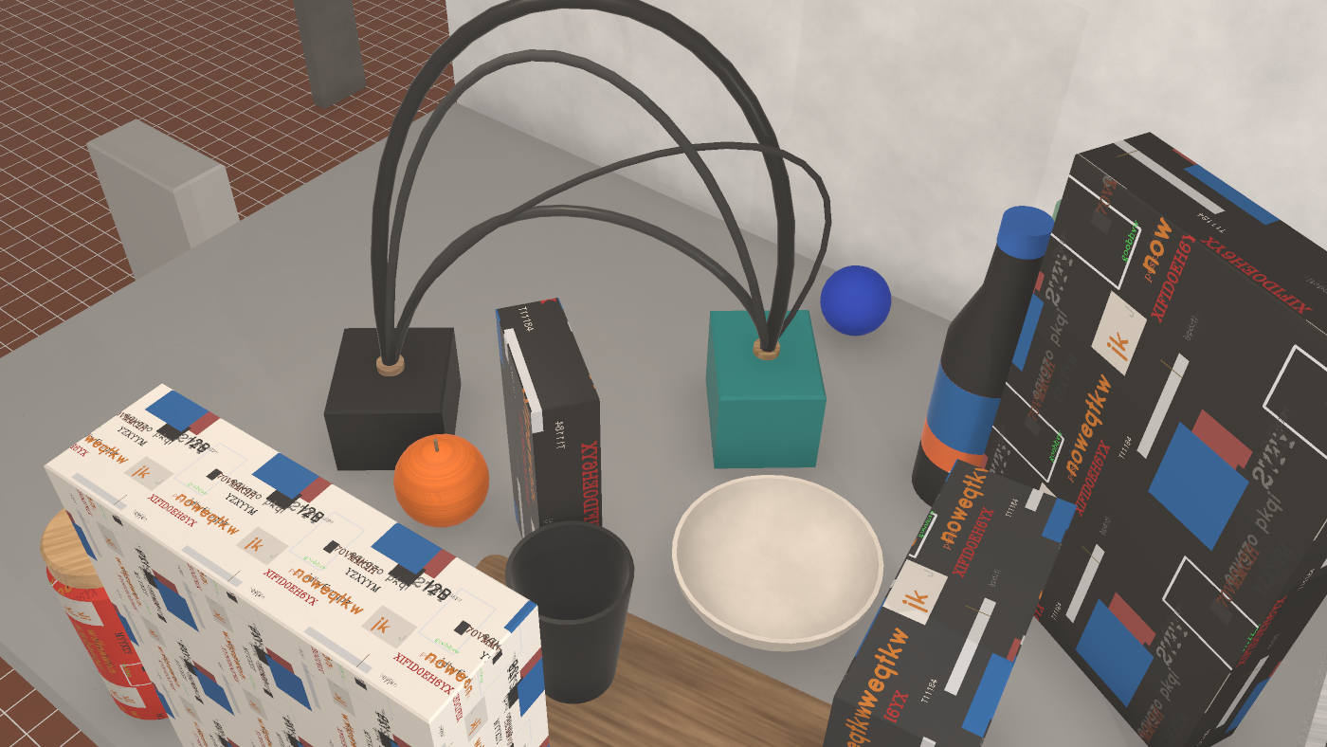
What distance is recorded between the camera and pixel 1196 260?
1.823 feet

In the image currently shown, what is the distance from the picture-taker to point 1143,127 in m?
0.81

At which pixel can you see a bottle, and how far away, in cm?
[981, 353], 73.1 cm

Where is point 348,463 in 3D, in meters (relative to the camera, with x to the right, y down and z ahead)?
(-0.223, 0.064, 0.836)

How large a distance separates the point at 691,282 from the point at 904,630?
53.3 centimetres

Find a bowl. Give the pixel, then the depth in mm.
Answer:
(777, 562), 787 mm

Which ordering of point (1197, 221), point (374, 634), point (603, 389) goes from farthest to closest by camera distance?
point (603, 389), point (1197, 221), point (374, 634)

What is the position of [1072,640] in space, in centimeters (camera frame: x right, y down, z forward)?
(25.5, 16.6, 73.4)

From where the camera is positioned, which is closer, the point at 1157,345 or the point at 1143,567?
the point at 1157,345

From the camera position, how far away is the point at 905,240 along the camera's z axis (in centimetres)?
98.6

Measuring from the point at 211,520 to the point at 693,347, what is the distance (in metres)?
0.58

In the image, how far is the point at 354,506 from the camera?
41.3 cm

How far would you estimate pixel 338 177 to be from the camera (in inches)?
43.82

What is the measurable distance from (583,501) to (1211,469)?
336mm

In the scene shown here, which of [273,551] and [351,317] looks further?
[351,317]

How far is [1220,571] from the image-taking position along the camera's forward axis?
1.975ft

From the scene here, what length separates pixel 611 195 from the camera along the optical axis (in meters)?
1.10

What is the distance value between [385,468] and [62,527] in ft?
0.82

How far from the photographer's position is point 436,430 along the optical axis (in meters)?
0.82
